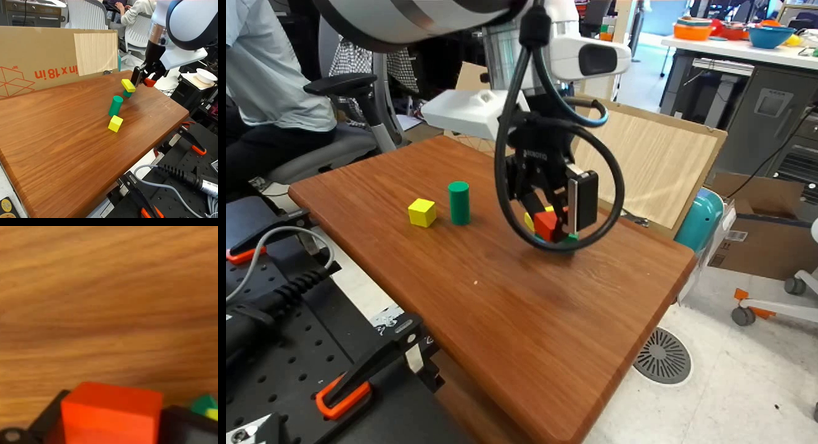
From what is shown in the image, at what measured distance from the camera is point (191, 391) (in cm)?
22.3

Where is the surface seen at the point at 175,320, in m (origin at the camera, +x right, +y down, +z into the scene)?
(0.032, -0.007, 0.212)

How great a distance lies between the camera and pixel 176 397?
225 millimetres

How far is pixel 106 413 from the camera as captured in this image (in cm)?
13.9

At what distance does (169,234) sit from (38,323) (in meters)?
0.078

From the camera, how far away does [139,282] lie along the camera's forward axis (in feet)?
0.681

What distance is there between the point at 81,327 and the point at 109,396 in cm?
7.4

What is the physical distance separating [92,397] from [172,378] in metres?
0.082

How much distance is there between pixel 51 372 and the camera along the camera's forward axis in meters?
0.229

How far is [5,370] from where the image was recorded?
0.761 feet

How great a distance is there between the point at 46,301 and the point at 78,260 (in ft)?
0.089

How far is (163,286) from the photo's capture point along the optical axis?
0.207m

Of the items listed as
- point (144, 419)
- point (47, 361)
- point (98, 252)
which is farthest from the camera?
point (47, 361)

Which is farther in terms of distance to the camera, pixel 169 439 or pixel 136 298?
pixel 136 298

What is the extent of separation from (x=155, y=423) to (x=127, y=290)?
8.7cm

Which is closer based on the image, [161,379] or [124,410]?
[124,410]

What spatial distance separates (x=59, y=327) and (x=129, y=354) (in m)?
0.039

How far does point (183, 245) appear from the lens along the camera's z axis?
7.87 inches

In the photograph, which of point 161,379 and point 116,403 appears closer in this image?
point 116,403

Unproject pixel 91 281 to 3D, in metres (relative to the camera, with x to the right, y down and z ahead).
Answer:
(-0.009, -0.027, 0.210)

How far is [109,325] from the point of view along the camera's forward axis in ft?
0.710

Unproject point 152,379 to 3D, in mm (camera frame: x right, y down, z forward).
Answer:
(22, 24, 223)

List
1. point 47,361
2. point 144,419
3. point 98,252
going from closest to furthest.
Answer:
point 144,419 < point 98,252 < point 47,361
